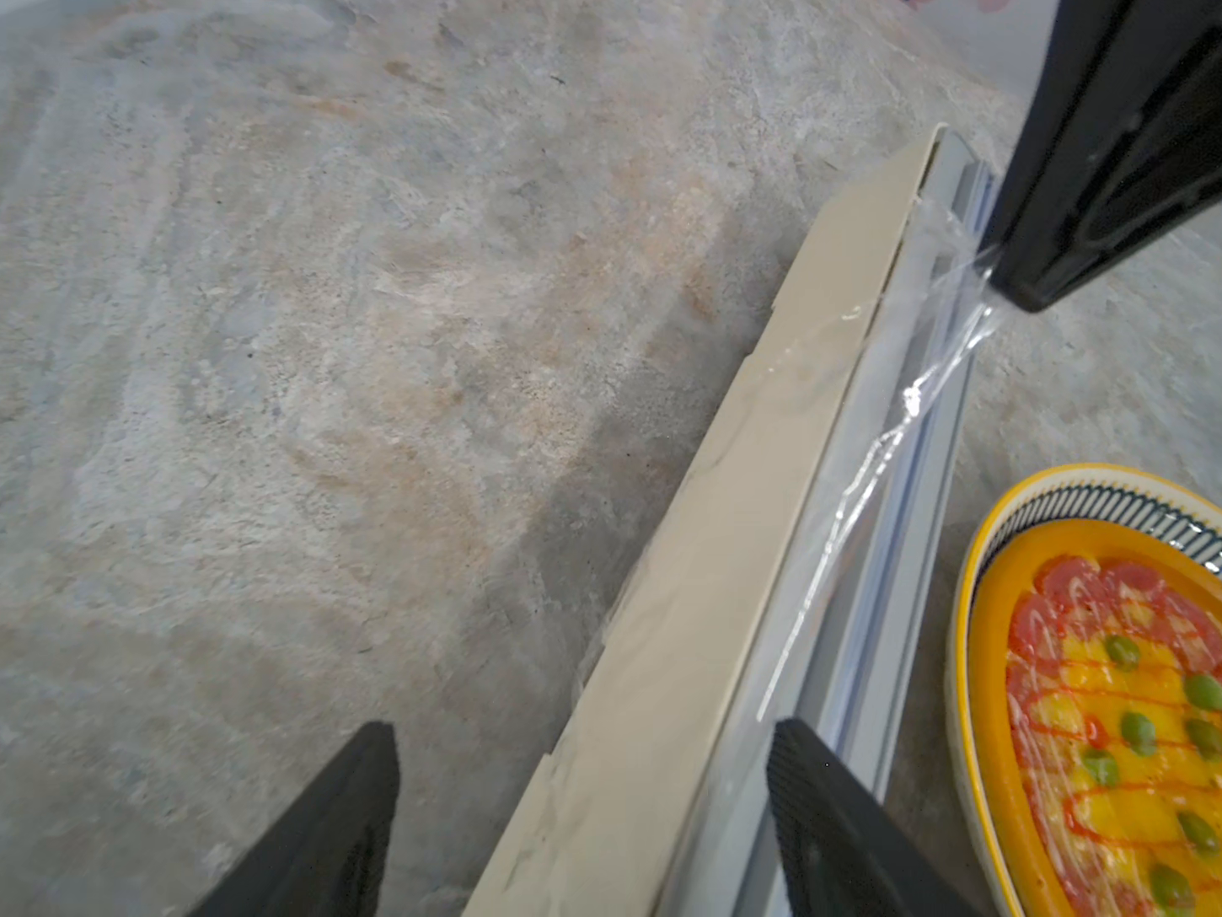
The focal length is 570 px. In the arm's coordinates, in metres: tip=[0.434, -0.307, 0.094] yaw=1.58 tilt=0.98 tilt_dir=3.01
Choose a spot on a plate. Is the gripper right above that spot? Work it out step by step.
Plate: pixel (1118, 514)
Spot straight below the gripper: (531, 745)
Gap right in the image ≈ 0.235 m
Gap up in the image ≈ 0.077 m
Image right, in the arm's axes = (cos(yaw), sin(yaw)) = (cos(1.58), sin(1.58)) = (-0.009, 1.000)
Image up, in the arm's axes = (-sin(yaw), cos(yaw)) = (-1.000, -0.009)
Move = gap right × image right + gap up × image up = 0.235 × (-0.009, 1.000) + 0.077 × (-1.000, -0.009) = (-0.079, 0.234) m
Goal = tip + move = (0.434, -0.307) + (-0.079, 0.234) = (0.355, -0.073) m
Distance to move = √((-0.079)² + 0.234²) = 0.247 m
Lined up (within 0.02 m)? 0.247 ≥ 0.02, so no
